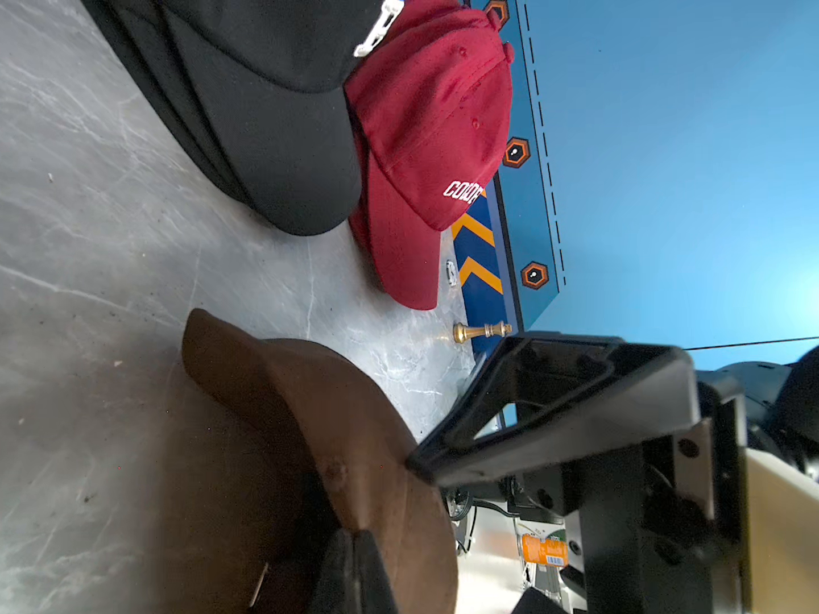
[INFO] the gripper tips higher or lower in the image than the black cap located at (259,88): Lower.
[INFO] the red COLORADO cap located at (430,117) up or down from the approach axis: Up.
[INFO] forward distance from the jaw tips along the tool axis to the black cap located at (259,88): 16.4 centimetres.
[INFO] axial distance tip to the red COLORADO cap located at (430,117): 26.8 centimetres.
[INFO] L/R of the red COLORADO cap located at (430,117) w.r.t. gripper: Right.
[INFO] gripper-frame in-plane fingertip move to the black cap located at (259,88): Left by 4.9 centimetres / up by 10.5 centimetres.
